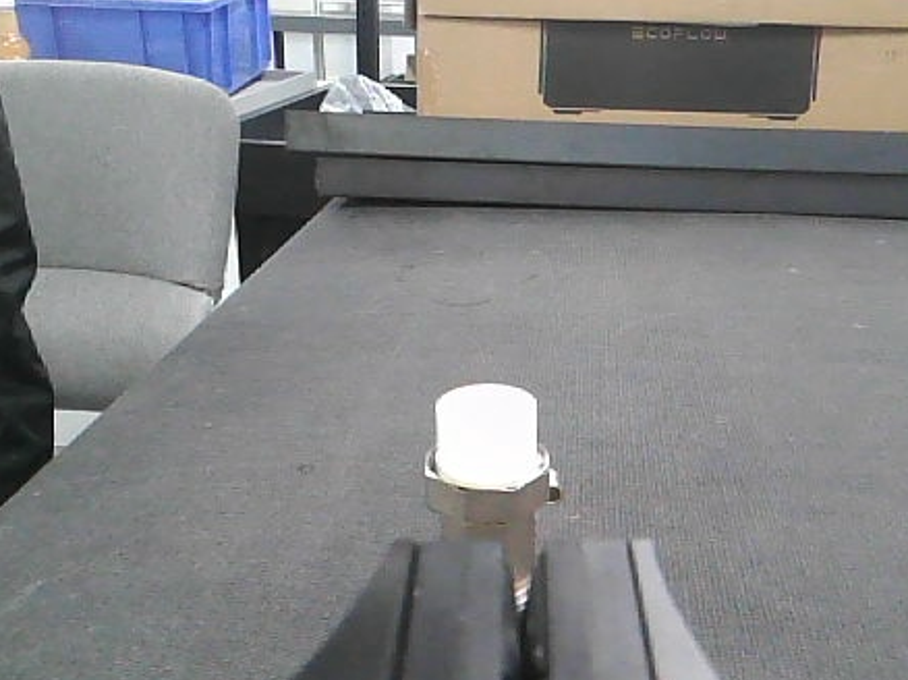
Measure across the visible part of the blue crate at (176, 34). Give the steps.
Real size: about 41.9 cm
Endpoints: (21, 34), (272, 34)
Size in pixels = 272 - 21 = 251 px
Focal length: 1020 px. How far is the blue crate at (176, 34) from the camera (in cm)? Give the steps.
Depth = focal length * real size / size in pixels = 1020 * 41.9 / 251 = 170.3 cm
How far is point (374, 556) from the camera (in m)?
0.425
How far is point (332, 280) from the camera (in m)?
0.719
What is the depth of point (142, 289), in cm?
124.6
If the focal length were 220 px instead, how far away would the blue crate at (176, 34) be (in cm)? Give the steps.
Depth = focal length * real size / size in pixels = 220 * 41.9 / 251 = 36.7 cm
